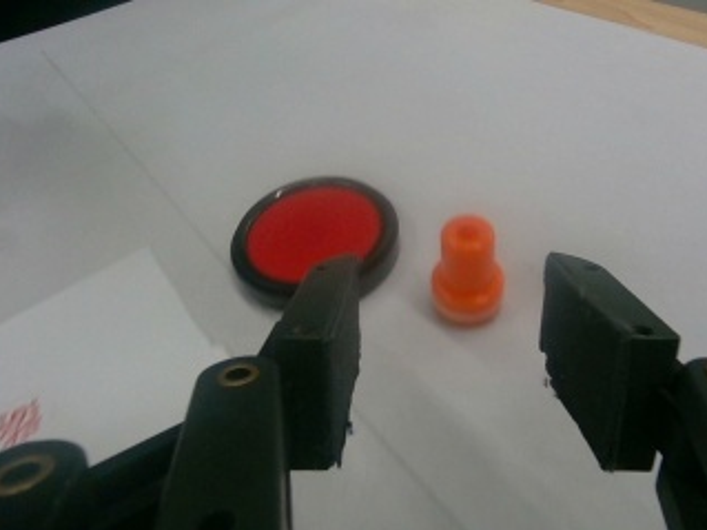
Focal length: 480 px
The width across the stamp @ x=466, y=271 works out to 2.5 cm.
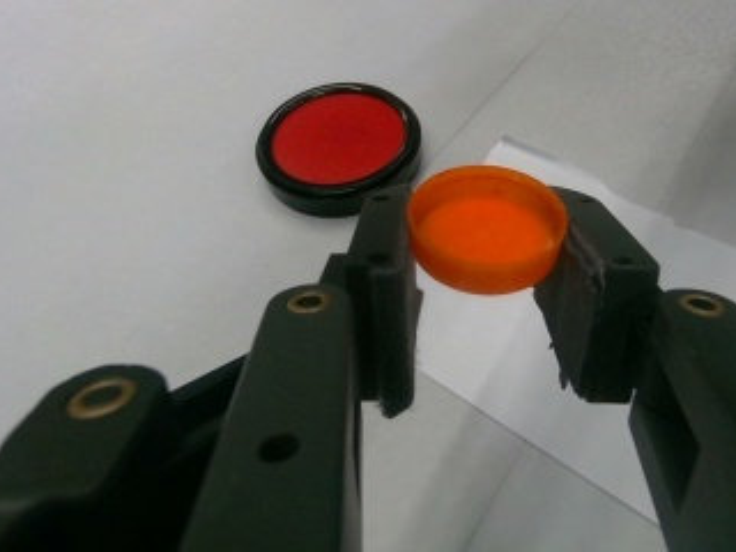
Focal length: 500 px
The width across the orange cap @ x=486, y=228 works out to 2.4 cm.
